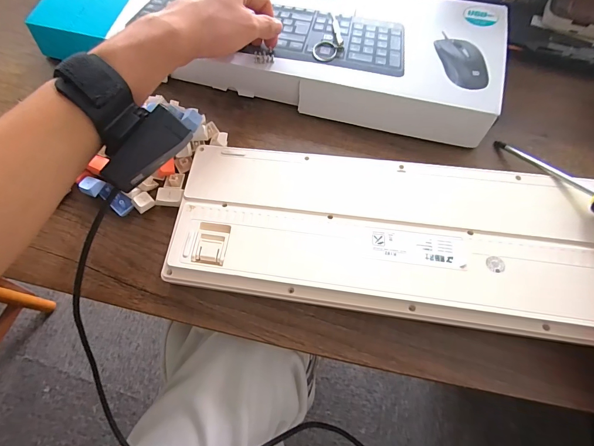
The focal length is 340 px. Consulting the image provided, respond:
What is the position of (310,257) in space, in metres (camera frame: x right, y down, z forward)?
(0.009, 0.028, 0.286)

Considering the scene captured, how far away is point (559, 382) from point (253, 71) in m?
0.375

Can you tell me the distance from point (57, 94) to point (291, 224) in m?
0.196

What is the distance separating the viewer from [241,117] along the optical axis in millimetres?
369

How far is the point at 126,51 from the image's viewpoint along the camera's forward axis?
21.7cm

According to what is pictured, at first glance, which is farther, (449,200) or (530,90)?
(530,90)

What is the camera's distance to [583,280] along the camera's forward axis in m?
0.284

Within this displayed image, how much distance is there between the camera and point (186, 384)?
32.1 cm

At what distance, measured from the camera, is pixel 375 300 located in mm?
281

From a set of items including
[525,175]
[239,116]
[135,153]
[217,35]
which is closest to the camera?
[135,153]

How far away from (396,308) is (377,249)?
47 millimetres

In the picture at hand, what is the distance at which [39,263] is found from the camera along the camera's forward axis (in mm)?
298

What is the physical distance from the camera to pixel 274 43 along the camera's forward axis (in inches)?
13.56

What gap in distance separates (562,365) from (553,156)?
195 millimetres

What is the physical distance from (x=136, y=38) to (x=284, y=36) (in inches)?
7.13

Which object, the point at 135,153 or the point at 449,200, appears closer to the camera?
the point at 135,153

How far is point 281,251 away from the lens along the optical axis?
0.943ft

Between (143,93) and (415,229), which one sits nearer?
(143,93)

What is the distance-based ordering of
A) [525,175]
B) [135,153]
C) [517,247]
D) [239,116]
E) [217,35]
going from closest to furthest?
[135,153] < [217,35] < [517,247] < [525,175] < [239,116]

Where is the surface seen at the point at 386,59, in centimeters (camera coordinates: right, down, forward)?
(8.9, -16.6, 34.6)

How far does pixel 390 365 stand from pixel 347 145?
0.209 metres

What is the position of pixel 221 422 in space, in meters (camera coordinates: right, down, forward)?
(-0.069, 0.177, 0.307)

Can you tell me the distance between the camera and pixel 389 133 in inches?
14.43
